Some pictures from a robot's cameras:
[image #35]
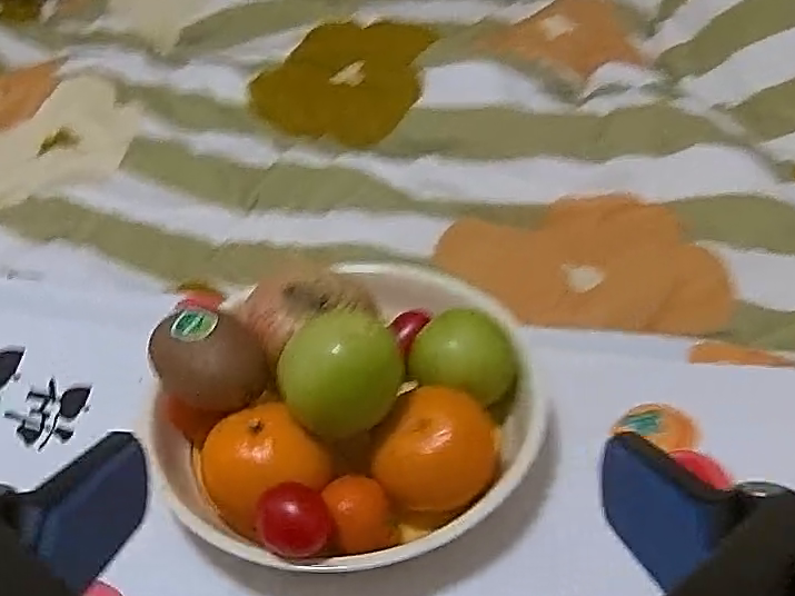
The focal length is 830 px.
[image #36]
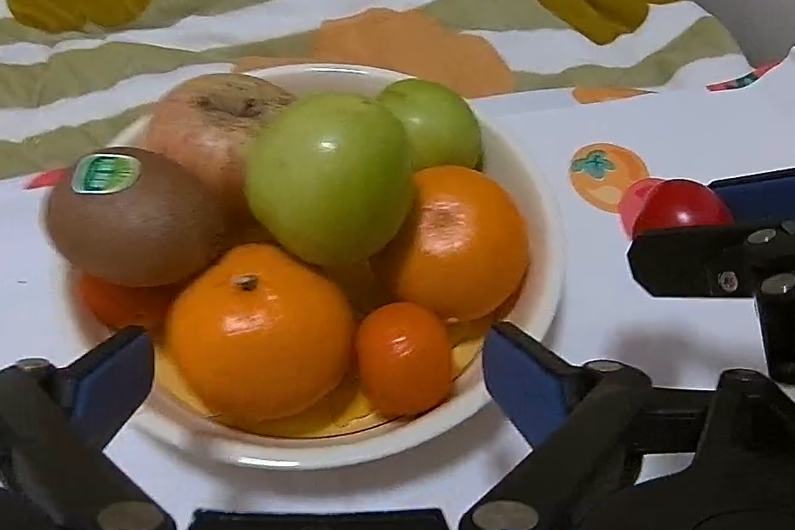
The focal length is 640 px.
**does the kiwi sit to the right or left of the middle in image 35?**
left

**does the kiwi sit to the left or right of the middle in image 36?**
left

